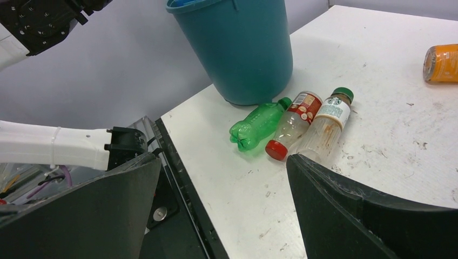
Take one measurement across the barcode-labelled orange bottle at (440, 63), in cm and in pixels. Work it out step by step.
Physical size ≈ 6.3 cm
Endpoints: (440, 45), (440, 81)
Size in the image = 81 - 45 = 36 px
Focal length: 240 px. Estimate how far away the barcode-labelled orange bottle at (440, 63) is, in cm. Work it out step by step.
Depth = focal length × physical size / size in the image = 240 × 6.3 / 36 = 42.0 cm
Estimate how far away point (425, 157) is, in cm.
35.2
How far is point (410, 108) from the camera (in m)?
0.42
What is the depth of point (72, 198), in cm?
7.5
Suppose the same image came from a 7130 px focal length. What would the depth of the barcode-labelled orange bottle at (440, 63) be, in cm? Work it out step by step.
Depth = focal length × physical size / size in the image = 7130 × 6.3 / 36 = 1247.8 cm
